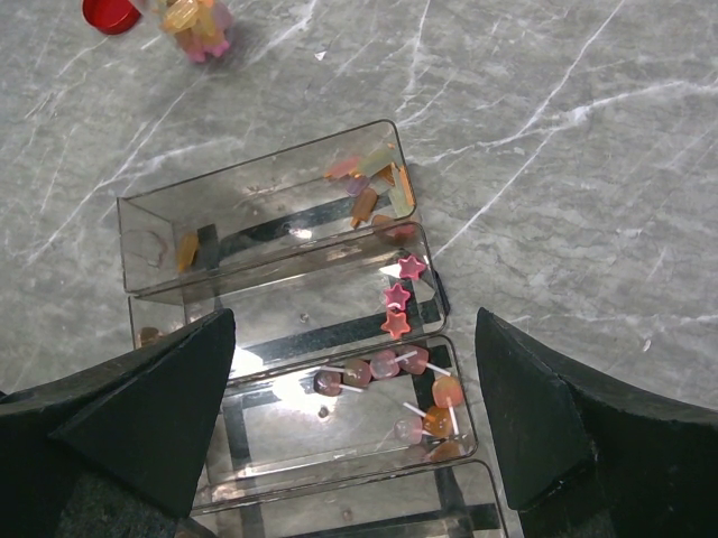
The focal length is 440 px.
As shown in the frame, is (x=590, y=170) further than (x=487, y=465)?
Yes

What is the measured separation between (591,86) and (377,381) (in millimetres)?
294

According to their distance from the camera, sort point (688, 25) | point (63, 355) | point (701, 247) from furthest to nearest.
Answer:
point (63, 355)
point (688, 25)
point (701, 247)

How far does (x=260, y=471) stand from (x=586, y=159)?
36.1 cm

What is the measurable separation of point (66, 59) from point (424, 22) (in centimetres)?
38.4

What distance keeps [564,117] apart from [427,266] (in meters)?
0.164

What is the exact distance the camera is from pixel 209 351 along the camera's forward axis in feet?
0.410

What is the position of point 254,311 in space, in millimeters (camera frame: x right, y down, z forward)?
(-98, 38, 380)

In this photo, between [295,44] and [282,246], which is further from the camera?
[295,44]

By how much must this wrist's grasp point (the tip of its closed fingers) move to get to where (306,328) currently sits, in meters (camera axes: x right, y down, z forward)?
(-0.045, 0.033, 0.219)

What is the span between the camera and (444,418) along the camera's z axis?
1.082 ft

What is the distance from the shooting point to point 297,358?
36.6cm

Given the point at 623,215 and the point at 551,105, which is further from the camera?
the point at 551,105

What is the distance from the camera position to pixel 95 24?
1.516 ft

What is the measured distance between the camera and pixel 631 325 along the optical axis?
32.1 cm

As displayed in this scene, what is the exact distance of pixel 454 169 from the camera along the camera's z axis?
0.366 meters

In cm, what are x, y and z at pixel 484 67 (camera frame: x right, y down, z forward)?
(10.0, -17.0, 37.6)

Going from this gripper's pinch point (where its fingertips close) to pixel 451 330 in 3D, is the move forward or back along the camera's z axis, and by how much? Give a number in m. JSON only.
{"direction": "forward", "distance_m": 0.196}

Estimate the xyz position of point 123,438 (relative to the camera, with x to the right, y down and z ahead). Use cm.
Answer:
(-4.6, 3.3, 8.3)

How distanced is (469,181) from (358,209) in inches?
3.72

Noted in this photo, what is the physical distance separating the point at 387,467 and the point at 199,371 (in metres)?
0.259

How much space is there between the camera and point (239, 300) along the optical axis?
1.261ft

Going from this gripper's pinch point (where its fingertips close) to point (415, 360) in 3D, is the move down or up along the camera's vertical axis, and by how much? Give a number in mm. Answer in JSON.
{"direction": "down", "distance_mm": 54}

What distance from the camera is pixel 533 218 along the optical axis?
347 millimetres

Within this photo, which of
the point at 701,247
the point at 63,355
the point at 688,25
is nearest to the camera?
the point at 701,247

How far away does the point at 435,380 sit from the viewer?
1.113ft

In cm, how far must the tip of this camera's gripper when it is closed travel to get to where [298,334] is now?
22.9
